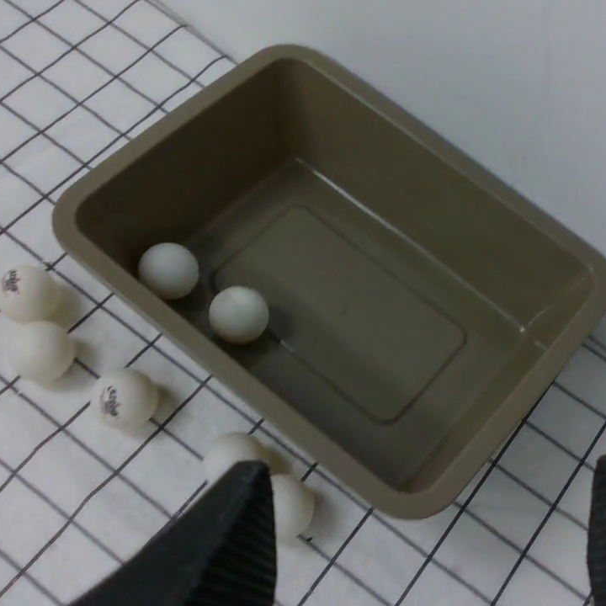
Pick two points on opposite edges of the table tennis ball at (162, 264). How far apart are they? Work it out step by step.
Real size ≈ 3.9 cm
Edges: (146, 251), (192, 288)
Size in the image = √((192 - 146)² + (288 - 251)²) = 59 px
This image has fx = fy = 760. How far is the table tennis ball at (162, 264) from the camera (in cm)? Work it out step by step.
Depth = focal length × real size / size in the image = 760 × 3.9 / 59 = 50.2 cm
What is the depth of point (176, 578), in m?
0.08
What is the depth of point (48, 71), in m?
0.63
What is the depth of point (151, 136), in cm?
50.9
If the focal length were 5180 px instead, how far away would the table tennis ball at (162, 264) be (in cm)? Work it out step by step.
Depth = focal length × real size / size in the image = 5180 × 3.9 / 59 = 342.4 cm
